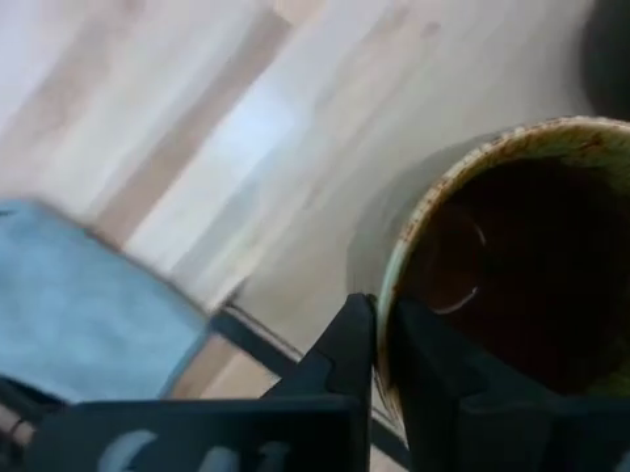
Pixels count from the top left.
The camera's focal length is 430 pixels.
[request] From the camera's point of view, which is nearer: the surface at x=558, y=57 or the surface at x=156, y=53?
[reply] the surface at x=558, y=57
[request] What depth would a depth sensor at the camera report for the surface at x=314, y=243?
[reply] 21.5 cm
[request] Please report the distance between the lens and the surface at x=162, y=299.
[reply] 35.9 cm
